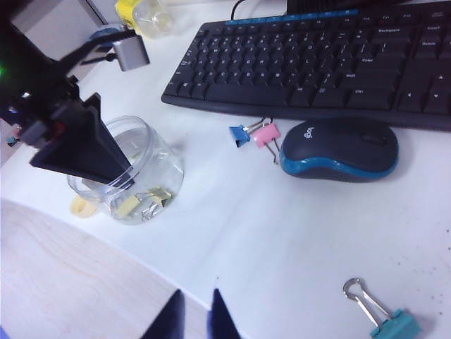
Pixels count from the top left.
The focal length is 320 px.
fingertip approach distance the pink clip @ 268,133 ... 24.6 centimeters
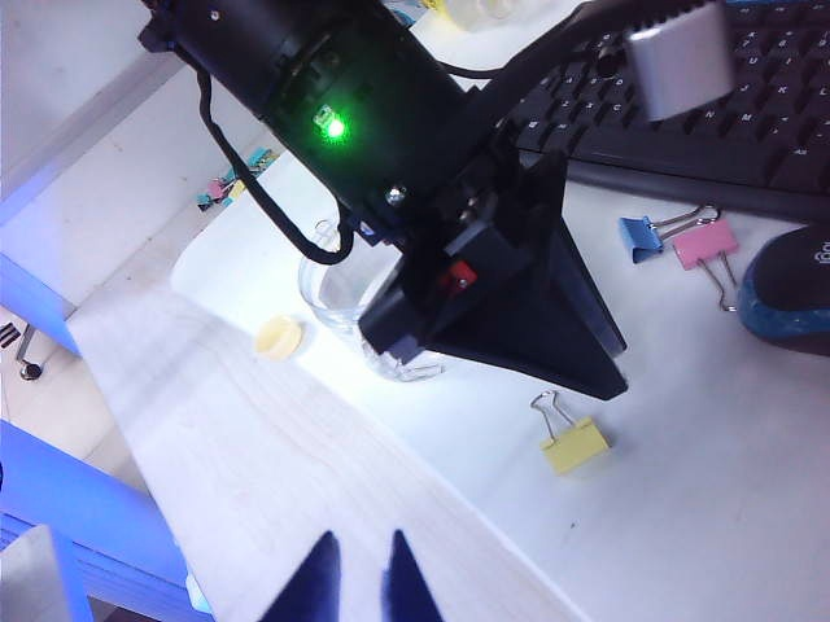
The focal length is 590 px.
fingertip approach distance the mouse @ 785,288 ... 14.4 centimeters
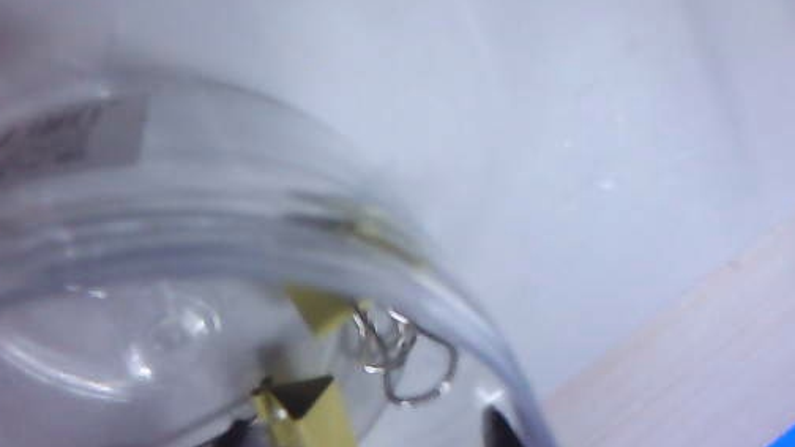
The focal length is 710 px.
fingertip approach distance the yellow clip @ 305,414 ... 2.3 centimeters
